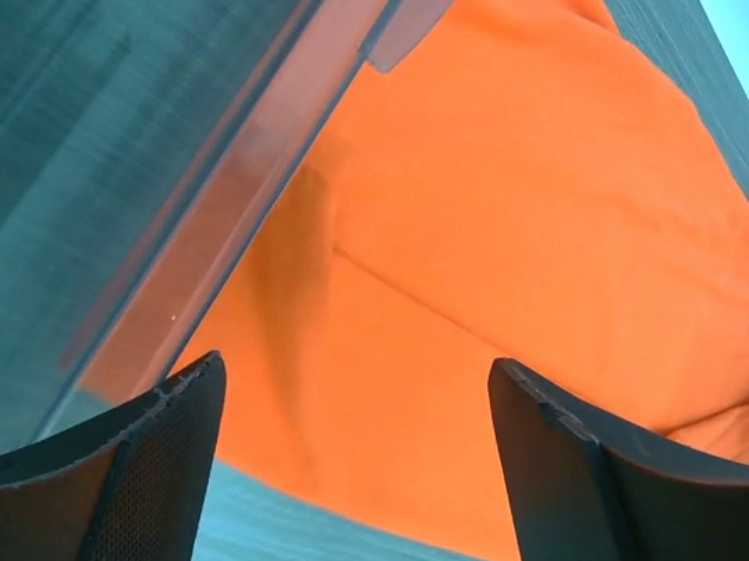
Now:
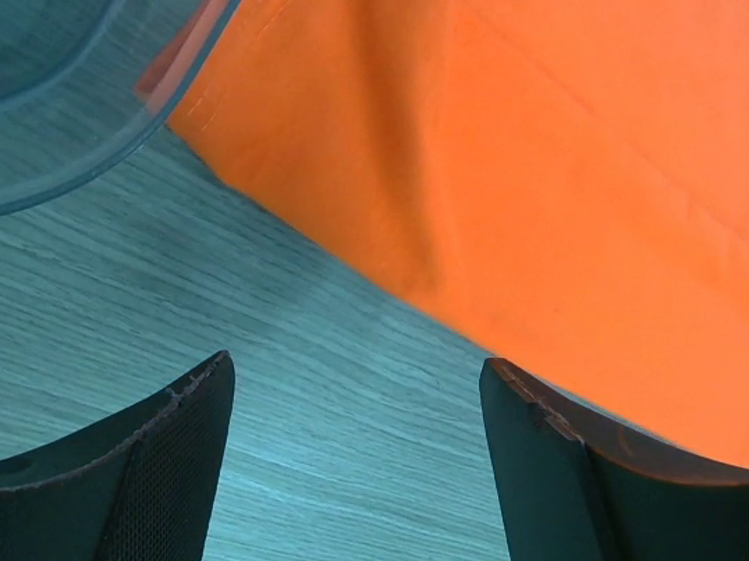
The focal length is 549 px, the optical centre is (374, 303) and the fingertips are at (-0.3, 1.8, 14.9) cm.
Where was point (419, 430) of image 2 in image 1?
out of view
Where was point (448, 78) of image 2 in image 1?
[332, 317]
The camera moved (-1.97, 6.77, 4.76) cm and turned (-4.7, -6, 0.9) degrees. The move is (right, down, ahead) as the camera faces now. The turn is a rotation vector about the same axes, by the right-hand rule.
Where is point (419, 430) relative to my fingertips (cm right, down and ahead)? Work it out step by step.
In image 1: out of view, so can't triangulate
Estimated depth ~ 22.5 cm
Right of the camera = (x - centre x) * depth / focal length = (419 - 374) * 22.5 / 549 = 1.8 cm
Down from the camera = (y - centre y) * depth / focal length = (430 - 303) * 22.5 / 549 = 5.2 cm
From the fingertips = (right, down, depth) - fingertips = (1.8, 5.2, 22.5) - (-0.3, 1.8, 14.9) = (2.1, 3.4, 7.6) cm
Would the fingertips close on that exact spot? no
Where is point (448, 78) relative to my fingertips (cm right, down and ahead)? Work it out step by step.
In image 1: (332, 317)
Lens distortion: small
Without the rotation = (332, 317) rotated by (4.7, 6, -0.9) degrees = (389, 272)
Parallax in y = 272 - 78 = 194 px
Pixels from centre = 272 - 303 = -31 px
Depth = (focal length * move down - pixels from centre * move ahead) / parallax = (549 * 6.77 - (-31) * 4.76) / 194 = (3716.73 - (-147.56)) / 194 = 3864.29 / 194 = 19.9 cm
Right of the camera = (x - centre x) * depth / focal length = (448 - 374) * 19.9 / 549 = 2.7 cm
Down from the camera = (y - centre y) * depth / focal length = (78 - 303) * 19.9 / 549 = -8.2 cm
From the fingertips = (right, down, depth) - fingertips = (2.7, -8.2, 19.9) - (-0.3, 1.8, 14.9) = (3.0, -10.0, 5.0) cm
Would the fingertips close on that exact spot? no
